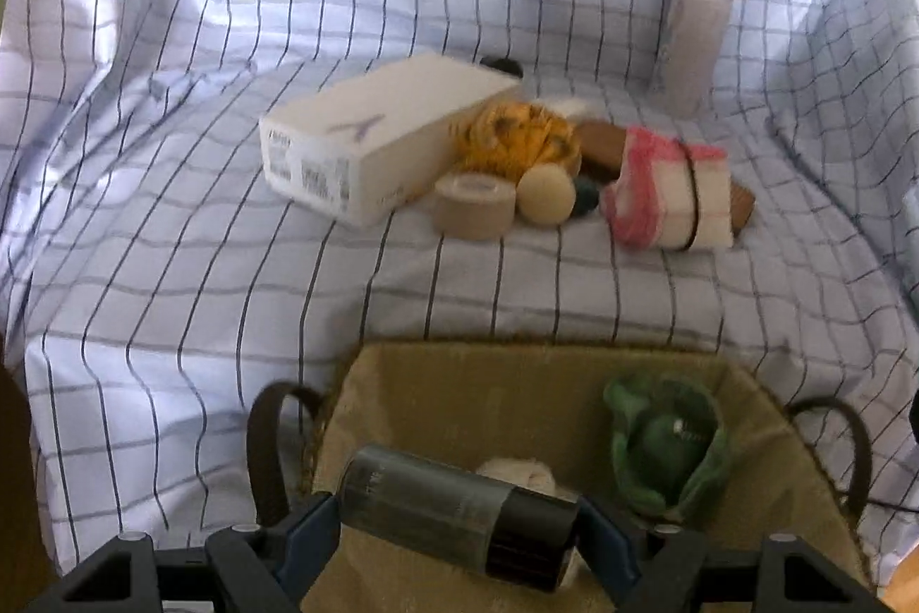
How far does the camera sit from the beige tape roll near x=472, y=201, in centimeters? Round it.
28
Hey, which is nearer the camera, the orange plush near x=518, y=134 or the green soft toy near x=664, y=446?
green soft toy
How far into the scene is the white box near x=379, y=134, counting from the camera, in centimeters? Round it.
28
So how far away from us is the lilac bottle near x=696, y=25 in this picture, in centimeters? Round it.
39
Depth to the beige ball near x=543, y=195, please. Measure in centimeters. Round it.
29
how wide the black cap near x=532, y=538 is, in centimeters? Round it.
2
